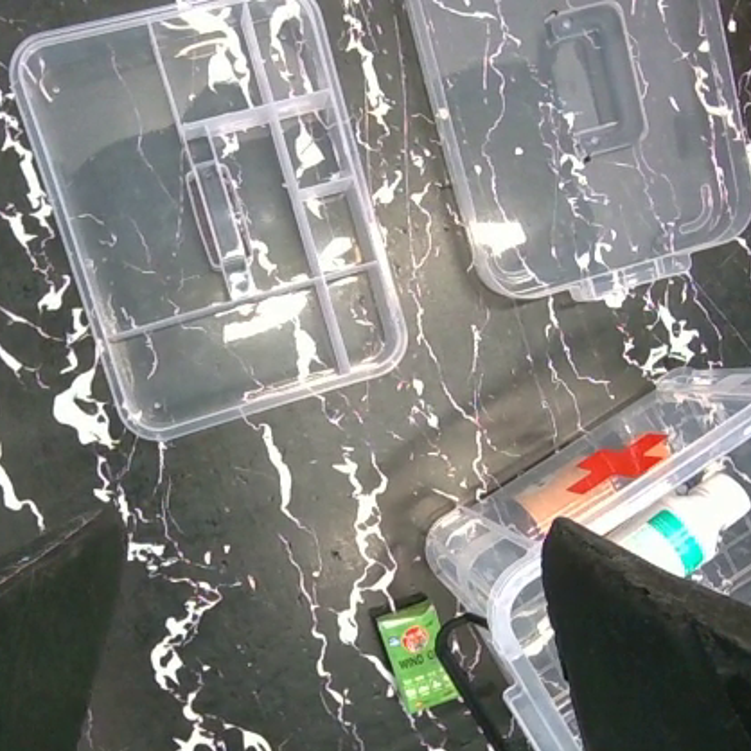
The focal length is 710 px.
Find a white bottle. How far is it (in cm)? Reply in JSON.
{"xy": [685, 525], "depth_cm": 39.8}
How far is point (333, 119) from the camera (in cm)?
38.5
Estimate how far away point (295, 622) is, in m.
0.411
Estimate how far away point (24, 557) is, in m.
0.112
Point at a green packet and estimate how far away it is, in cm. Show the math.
Location: (417, 656)
Edge pixels: (402, 608), (436, 706)
Size in the image = √((436 - 402)² + (706 - 608)²) = 104 px
True size ≈ 6.1 cm
Depth = focal length · true size / size in the image = 710 · 6.1 / 104 = 41.6 cm
